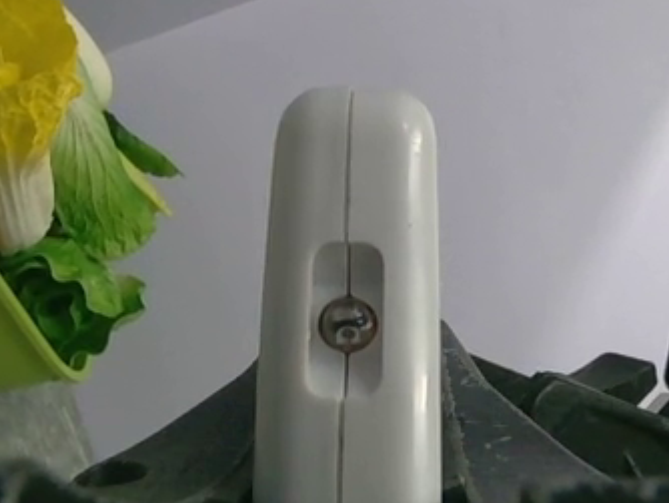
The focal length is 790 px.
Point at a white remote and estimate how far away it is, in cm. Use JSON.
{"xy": [361, 433], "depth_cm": 6.7}
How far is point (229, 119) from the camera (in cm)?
94.8
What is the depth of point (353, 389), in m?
0.069
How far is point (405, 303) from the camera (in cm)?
7.2
